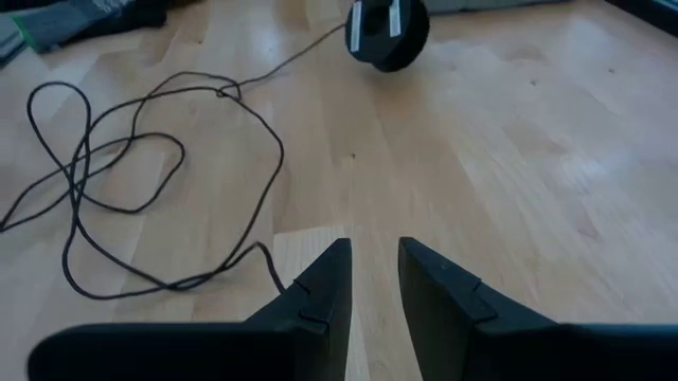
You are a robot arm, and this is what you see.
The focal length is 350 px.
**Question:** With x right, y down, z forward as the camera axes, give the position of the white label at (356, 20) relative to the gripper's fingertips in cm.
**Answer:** [0.3, -17.7, 20.8]

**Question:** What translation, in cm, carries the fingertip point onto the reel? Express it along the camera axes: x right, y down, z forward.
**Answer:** [3.0, -16.9, 19.6]

